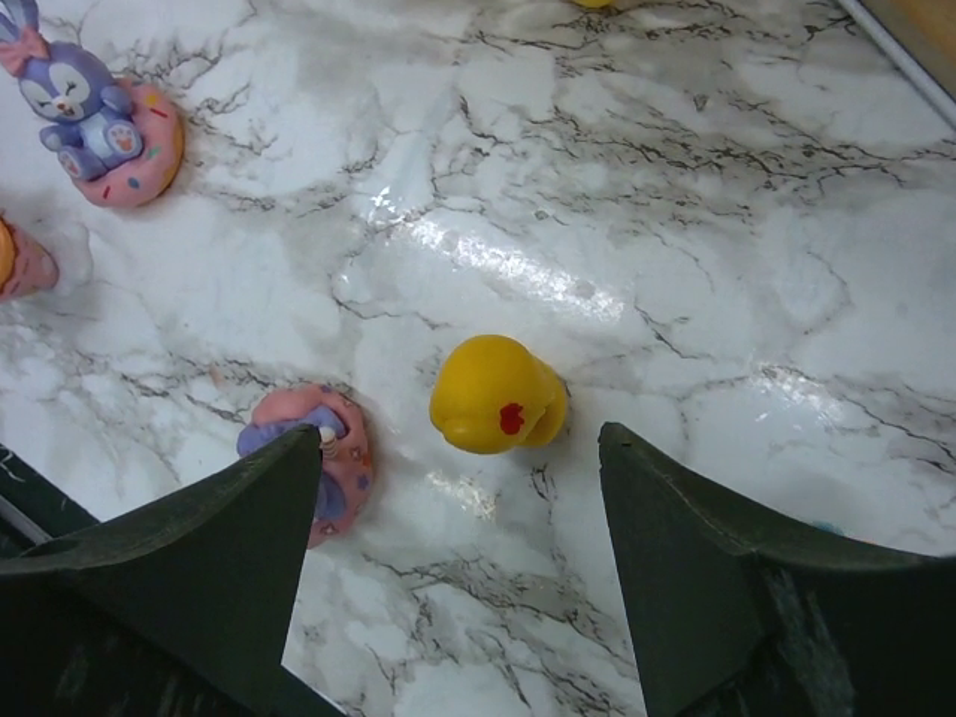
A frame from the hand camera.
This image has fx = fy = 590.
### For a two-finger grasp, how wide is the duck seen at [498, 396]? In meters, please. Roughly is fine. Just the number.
0.04

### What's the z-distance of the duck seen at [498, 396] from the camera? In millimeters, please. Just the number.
172

